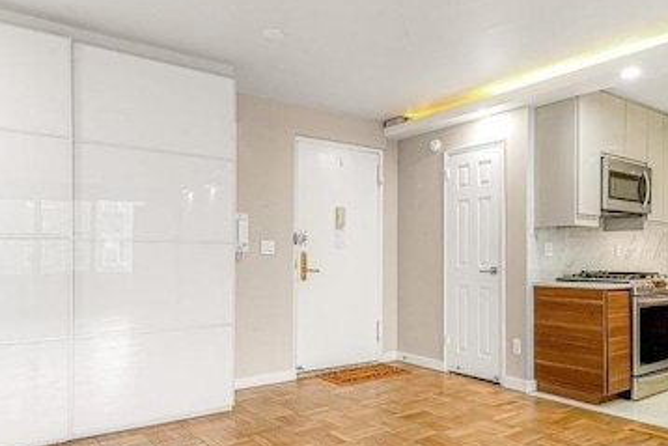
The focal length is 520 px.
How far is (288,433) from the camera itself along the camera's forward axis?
3334 millimetres

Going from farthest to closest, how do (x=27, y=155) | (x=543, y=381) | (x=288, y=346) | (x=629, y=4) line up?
(x=288, y=346), (x=543, y=381), (x=27, y=155), (x=629, y=4)

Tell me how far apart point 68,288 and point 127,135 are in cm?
104

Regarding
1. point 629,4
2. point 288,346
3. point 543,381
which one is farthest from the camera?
point 288,346

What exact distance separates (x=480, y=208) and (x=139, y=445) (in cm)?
323

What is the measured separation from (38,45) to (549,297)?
3881mm

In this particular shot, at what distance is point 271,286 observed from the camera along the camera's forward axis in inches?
186

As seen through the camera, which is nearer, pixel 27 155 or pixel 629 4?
pixel 629 4

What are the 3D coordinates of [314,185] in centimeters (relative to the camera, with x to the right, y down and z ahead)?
(-15, -34, 506)

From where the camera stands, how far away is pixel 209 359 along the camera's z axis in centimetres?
386

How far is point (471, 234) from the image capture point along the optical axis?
4713mm

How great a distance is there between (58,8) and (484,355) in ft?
13.1

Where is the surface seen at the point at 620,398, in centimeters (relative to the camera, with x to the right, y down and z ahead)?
(231, 141, 383)

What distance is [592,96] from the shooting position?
405cm

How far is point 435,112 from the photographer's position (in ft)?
16.0

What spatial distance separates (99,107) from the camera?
358cm

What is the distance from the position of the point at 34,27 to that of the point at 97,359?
6.71 ft

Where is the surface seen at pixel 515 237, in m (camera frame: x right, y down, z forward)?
(1.57, 0.13, 4.29)

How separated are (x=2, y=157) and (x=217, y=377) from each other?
75.3 inches

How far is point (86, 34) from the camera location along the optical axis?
3616 millimetres

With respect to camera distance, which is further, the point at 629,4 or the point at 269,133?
the point at 269,133

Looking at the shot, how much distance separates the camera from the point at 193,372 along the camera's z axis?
3.80 meters
